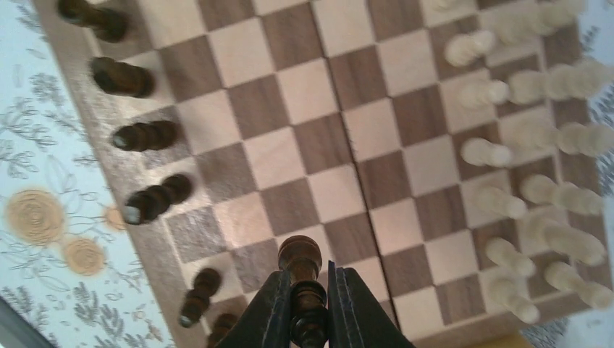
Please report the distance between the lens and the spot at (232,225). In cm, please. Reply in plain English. The range from the camera to the spot at (232,225) is 18.9 centimetres.
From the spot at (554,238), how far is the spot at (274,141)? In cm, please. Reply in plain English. The distance of the spot at (554,238) from the spot at (274,141) is about 17.2 centimetres.
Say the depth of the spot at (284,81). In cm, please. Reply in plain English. The spot at (284,81) sits 17.4 centimetres from the camera.
